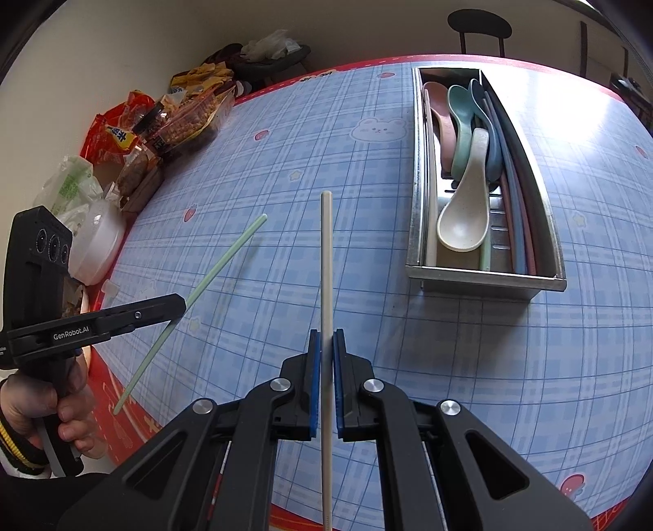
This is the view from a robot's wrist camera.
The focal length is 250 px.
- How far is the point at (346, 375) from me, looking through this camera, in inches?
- 3.5 inches
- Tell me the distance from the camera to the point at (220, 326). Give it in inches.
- 8.4 inches
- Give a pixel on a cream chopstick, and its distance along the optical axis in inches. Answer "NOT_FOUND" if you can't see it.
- (326, 253), 5.0 inches
